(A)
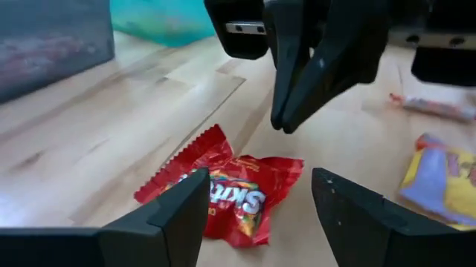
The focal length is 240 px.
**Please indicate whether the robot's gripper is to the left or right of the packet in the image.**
left

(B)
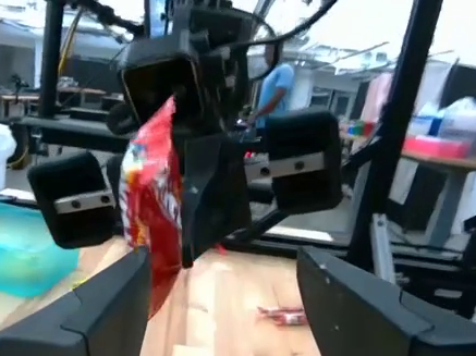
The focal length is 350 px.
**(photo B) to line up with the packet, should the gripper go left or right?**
left

